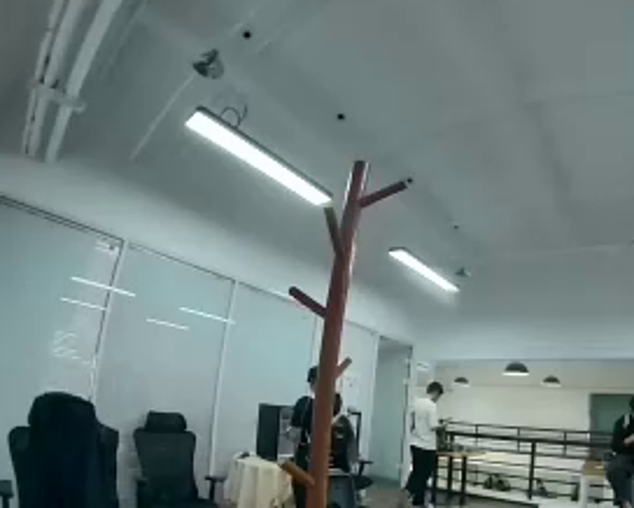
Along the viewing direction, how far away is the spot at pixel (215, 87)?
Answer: 311.1 centimeters
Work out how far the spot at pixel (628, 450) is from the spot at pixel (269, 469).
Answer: 330.9 centimeters
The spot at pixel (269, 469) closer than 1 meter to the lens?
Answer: No
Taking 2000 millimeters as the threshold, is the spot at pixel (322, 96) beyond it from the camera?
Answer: Yes
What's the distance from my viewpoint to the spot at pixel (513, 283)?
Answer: 463.3 centimeters
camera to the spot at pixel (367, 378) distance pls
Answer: 451.6 centimeters
